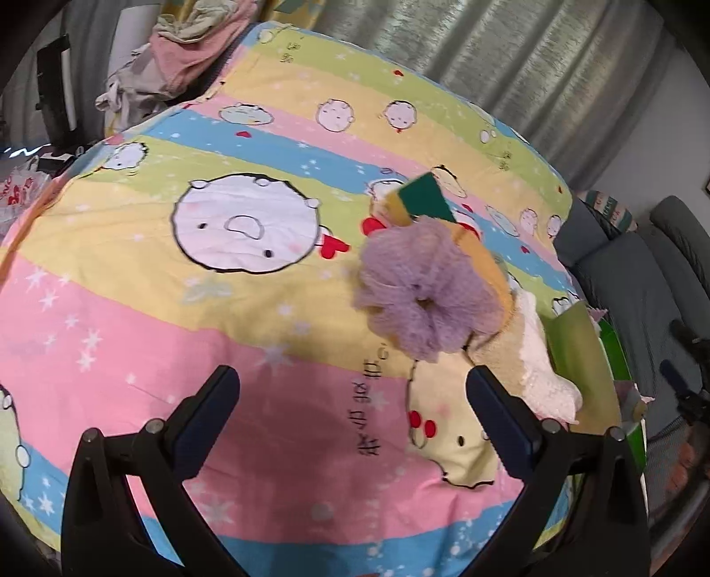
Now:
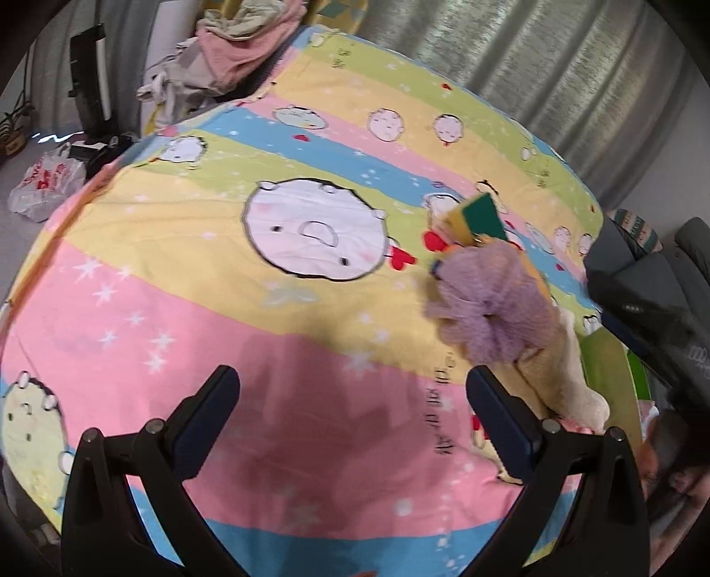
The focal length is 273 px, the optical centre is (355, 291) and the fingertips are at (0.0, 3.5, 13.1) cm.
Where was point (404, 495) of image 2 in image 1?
[325, 500]
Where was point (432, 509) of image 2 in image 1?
[357, 516]
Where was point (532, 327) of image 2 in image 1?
[471, 311]
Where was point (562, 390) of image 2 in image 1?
[524, 380]
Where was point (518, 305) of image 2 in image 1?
[450, 287]
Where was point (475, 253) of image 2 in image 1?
[398, 232]
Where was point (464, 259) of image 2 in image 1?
[384, 240]
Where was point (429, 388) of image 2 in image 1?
[355, 382]
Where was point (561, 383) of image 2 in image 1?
[521, 372]
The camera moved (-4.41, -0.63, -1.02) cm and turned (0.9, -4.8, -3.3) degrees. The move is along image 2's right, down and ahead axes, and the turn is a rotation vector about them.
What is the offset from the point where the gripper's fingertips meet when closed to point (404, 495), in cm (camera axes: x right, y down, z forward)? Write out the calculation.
In image 1: (325, 500)
Lens distortion: too large to triangulate
Depth by eye ≈ 12.8 cm
Right of the camera ≈ 2.9 cm
Down from the camera ≈ 12.3 cm
Offset = (right, down, depth) - fingertips = (2.9, 12.3, 12.8) - (0.0, 3.5, 13.1) = (2.9, 8.8, -0.3) cm
Between the fingers? no
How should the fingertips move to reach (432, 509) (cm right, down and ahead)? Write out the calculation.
In image 1: (357, 516)
Lens distortion: too large to triangulate
Depth by eye ≈ 12.4 cm
Right of the camera ≈ 4.8 cm
Down from the camera ≈ 13.6 cm
Offset = (right, down, depth) - fingertips = (4.8, 13.6, 12.4) - (0.0, 3.5, 13.1) = (4.8, 10.1, -0.7) cm
Between the fingers? no
